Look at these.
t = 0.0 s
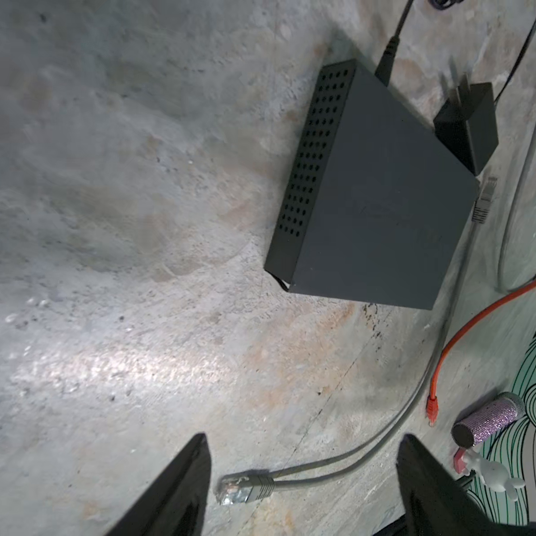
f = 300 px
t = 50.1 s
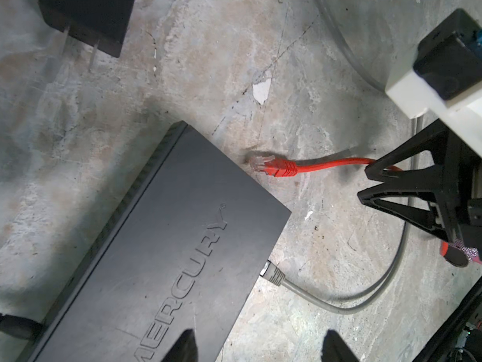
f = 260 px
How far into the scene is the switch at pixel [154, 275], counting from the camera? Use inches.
about 6.0 in

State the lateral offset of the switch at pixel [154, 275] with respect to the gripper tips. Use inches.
2.3 in to the left

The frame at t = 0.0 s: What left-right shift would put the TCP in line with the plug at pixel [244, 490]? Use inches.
1.6 in to the left

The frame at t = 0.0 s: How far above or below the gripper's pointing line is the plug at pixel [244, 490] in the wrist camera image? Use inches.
5.2 in down

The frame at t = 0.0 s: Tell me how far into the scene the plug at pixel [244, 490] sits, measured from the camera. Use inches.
about 8.3 in

